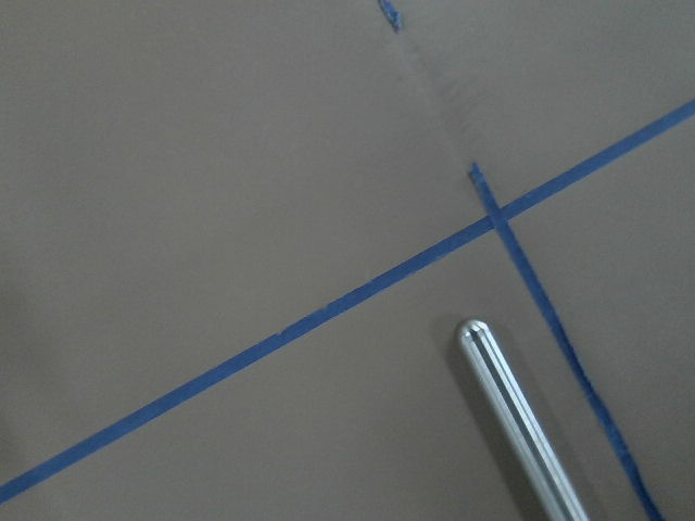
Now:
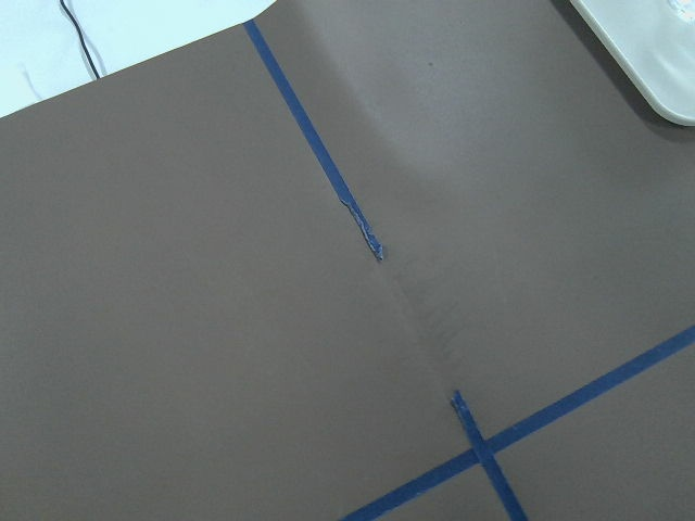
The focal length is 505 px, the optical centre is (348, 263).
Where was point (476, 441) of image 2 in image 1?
[491, 209]
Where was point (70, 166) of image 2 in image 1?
out of view
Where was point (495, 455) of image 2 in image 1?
[509, 221]
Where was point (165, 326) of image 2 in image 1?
[172, 104]
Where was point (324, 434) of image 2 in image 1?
[346, 207]
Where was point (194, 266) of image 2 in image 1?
[195, 39]
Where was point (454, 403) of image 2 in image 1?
[471, 174]
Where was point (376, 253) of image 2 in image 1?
[393, 22]
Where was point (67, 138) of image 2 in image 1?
out of view
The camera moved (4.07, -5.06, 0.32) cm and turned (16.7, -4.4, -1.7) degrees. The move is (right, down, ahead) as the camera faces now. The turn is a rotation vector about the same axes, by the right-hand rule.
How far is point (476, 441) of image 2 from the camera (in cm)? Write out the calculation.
In image 1: (491, 209)
Lens distortion: small
Corrected for the turn = (491, 209) rotated by (-16.7, 4.4, 1.7) degrees = (536, 363)
Shift in y = 363 − 441 = -78 px
Pixels from centre = 363 − 263 = 100 px
Depth = (focal length × move down − pixels from centre × move ahead) ÷ shift = (505 × (-5.06) − 100 × 0.32) ÷ (-78) = (-2555.3 − 32) ÷ (-78) = -2587.3 ÷ (-78) = 33.2 cm
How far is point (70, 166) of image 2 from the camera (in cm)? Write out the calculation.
In image 1: out of view, so can't triangulate
Estimated depth ≈ 39.7 cm
